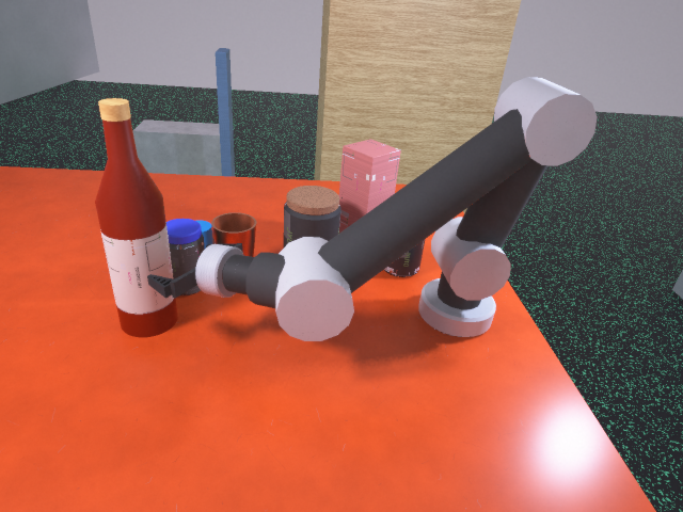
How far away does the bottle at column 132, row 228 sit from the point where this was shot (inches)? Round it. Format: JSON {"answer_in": 22}
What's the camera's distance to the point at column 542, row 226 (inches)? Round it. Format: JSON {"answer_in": 106}
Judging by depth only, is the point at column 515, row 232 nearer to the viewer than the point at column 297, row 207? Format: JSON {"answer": false}
